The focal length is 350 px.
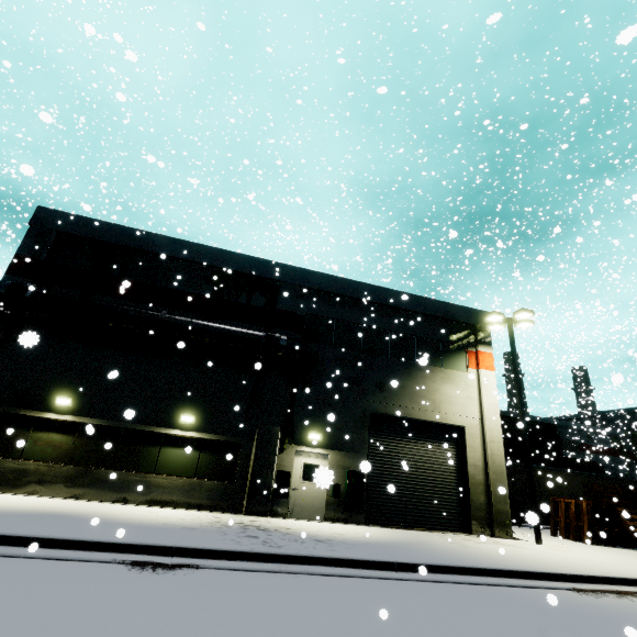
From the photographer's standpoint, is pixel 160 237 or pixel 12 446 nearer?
pixel 12 446

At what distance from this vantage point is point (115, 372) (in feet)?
20.2

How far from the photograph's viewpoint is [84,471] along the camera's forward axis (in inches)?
488

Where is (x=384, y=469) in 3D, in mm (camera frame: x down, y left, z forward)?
(6747, -2931, 15882)

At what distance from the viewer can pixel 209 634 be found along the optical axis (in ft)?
14.5

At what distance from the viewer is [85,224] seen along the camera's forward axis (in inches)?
600

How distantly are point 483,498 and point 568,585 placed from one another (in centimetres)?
764

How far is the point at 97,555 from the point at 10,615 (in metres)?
2.68

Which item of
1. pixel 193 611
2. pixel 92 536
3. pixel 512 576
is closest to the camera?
pixel 193 611

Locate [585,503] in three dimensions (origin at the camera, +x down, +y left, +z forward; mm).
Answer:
(8800, -12652, 17236)

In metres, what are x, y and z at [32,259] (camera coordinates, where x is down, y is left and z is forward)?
(-2.40, 11.84, 14.13)

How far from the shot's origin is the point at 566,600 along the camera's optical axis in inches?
318

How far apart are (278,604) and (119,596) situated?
2.38 meters

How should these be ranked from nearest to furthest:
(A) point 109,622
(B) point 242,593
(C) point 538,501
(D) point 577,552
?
(A) point 109,622, (B) point 242,593, (D) point 577,552, (C) point 538,501

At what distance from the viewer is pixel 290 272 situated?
17.4 metres

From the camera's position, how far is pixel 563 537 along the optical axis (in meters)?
17.6

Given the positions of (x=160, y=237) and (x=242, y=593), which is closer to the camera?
(x=242, y=593)

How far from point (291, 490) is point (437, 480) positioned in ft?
22.6

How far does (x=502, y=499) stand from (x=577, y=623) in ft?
35.5

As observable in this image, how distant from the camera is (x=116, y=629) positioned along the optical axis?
167 inches

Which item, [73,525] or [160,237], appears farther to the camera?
[160,237]

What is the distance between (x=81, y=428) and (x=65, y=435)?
21.3 inches

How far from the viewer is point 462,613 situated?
6.37 m
